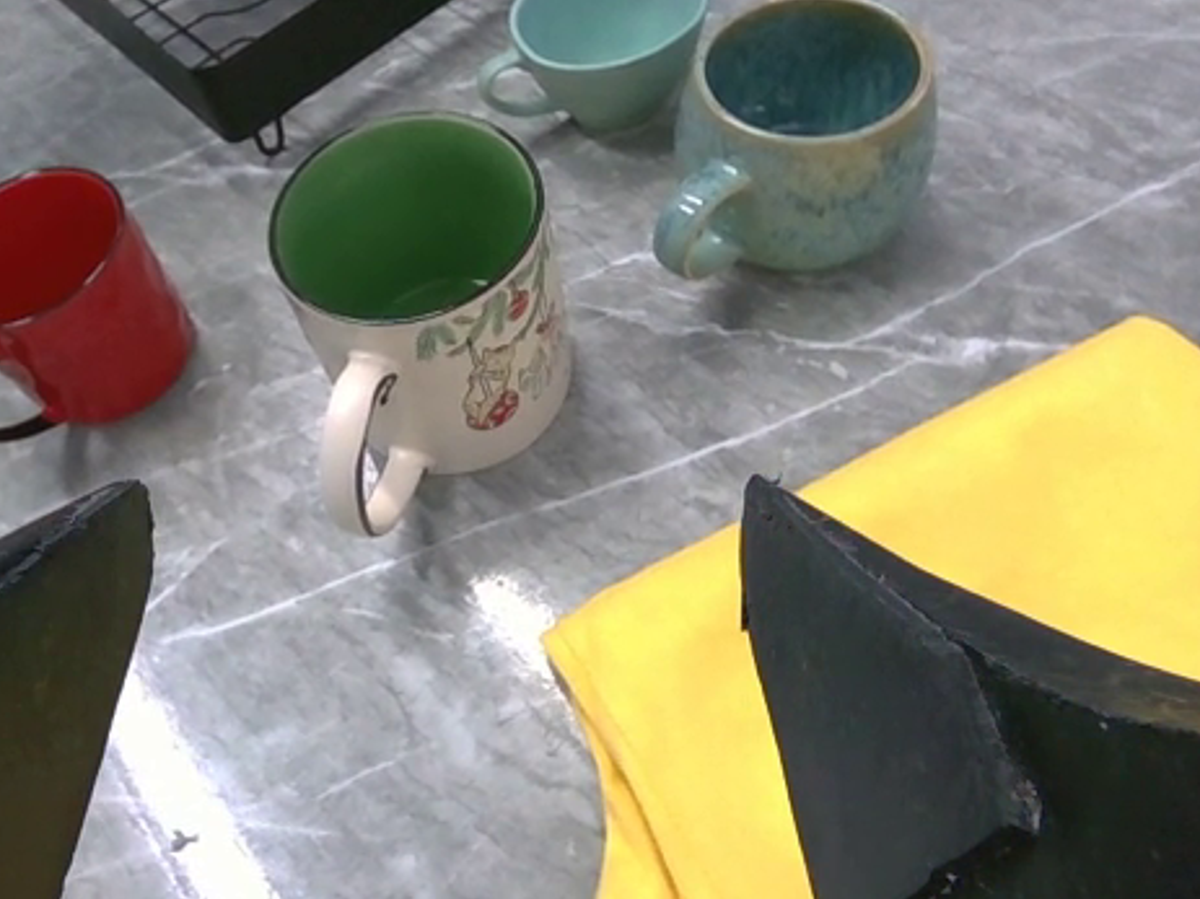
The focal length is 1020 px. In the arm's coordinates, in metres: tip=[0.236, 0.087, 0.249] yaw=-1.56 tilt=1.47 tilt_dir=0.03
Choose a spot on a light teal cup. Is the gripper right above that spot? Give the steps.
Light teal cup: at (607, 24)
Going straight down, the gripper lands at: (581, 828)
Error right in the image ≈ 0.035 m
Error up in the image ≈ 0.379 m
Image right, in the arm's axes = (cos(yaw), sin(yaw)) = (cos(-1.56), sin(-1.56)) = (0.011, -1.000)
Image up, in the arm's axes = (-sin(yaw), cos(yaw)) = (1.000, 0.011)
Move = error right × image right + error up × image up = 0.035 × (0.011, -1.000) + 0.379 × (1.000, 0.011) = (0.379, -0.031) m
New position = tip + move = (0.236, 0.087) + (0.379, -0.031) = (0.615, 0.056) m
Distance to move = √(0.379² + (-0.031)²) = 0.380 m
Lined up (within 0.02 m)? 0.380 ≥ 0.02, so no
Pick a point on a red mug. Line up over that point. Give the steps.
Red mug: at (112, 332)
Going straight down, the gripper lands at: (581, 828)
Error right in the image ≈ -0.184 m
Error up in the image ≈ 0.189 m
Image right, in the arm's axes = (cos(yaw), sin(yaw)) = (cos(-1.56), sin(-1.56)) = (0.011, -1.000)
Image up, in the arm's axes = (-sin(yaw), cos(yaw)) = (1.000, 0.011)
Move = error right × image right + error up × image up = -0.184 × (0.011, -1.000) + 0.189 × (1.000, 0.011) = (0.187, 0.186) m
New position = tip + move = (0.236, 0.087) + (0.187, 0.186) = (0.423, 0.273) m
Distance to move = √(0.187² + 0.186²) = 0.264 m
Lined up before moving (within 0.02 m)? 0.264 ≥ 0.02, so no
